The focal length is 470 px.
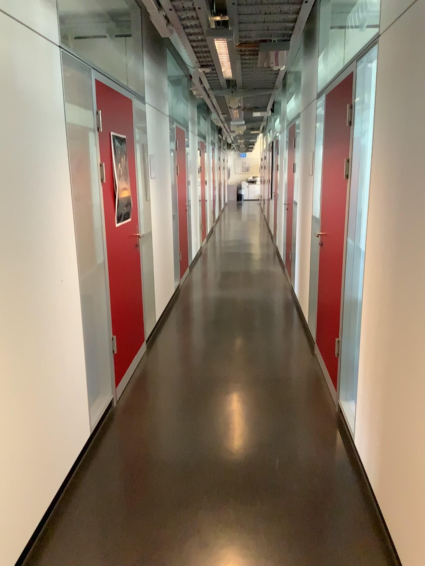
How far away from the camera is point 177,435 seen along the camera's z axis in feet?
9.27

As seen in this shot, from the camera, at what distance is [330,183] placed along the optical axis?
3531mm

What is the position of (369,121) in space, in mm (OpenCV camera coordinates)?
(807, -793, 2406)

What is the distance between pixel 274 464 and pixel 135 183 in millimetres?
2363

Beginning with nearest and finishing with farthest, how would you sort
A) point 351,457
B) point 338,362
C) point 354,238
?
point 351,457
point 354,238
point 338,362

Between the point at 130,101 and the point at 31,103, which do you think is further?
the point at 130,101

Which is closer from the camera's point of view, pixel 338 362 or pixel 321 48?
pixel 338 362

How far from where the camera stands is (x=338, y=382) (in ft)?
10.1

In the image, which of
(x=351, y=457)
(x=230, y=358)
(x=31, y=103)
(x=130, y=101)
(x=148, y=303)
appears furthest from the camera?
(x=148, y=303)

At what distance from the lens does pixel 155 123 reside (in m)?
4.60

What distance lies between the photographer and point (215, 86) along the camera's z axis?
14.8 feet

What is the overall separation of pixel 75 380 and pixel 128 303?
3.80ft

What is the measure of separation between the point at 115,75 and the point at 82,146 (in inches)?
26.4

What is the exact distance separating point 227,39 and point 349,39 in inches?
43.2

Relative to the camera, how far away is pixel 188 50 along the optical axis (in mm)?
2992

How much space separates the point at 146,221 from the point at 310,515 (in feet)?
9.31

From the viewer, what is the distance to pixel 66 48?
2471 mm

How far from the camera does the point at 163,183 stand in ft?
16.1

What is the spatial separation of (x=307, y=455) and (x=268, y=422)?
1.28 ft

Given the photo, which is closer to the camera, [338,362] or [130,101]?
[338,362]

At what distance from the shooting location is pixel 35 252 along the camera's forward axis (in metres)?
1.97

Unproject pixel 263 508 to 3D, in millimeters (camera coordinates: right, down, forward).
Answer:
(244, 1094, 2221)

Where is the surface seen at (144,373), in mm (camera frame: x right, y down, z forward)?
(-531, 760, 3693)
